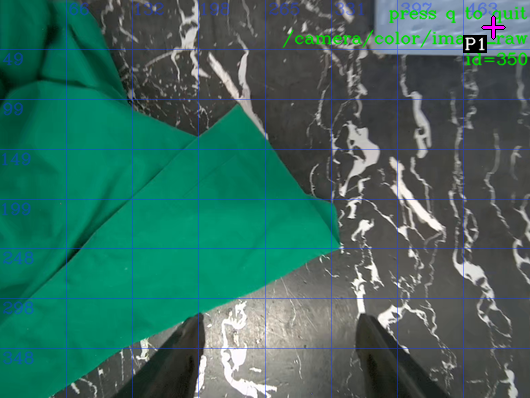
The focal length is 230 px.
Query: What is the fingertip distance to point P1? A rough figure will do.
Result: around 22 cm
